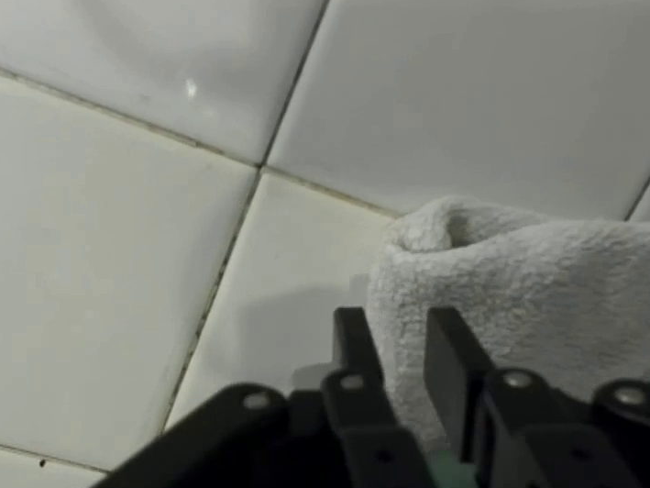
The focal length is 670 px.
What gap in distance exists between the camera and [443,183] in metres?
0.20

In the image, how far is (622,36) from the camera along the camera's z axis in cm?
19.2

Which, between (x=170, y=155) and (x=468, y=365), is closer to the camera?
(x=468, y=365)

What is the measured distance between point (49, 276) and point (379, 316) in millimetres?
95

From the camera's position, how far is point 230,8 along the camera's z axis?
0.565 feet

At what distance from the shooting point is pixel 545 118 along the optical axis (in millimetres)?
196

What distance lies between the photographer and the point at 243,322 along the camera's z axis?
0.20 m

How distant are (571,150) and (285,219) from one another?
0.09 metres

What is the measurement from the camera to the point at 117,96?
6.86 inches

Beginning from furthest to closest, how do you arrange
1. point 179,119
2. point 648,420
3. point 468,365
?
point 179,119 → point 468,365 → point 648,420

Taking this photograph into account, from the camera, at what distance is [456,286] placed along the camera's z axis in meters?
0.18

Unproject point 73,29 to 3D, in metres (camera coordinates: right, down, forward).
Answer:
(-0.063, -0.054, 0.167)

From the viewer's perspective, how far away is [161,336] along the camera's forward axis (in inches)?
7.82

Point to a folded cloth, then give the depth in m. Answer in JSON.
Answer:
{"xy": [569, 294], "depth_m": 0.191}

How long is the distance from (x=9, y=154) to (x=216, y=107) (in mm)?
56

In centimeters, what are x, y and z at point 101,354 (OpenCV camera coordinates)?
(-6.7, 3.3, 19.7)

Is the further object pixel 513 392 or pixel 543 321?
pixel 543 321

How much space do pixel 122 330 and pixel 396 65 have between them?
0.357 feet
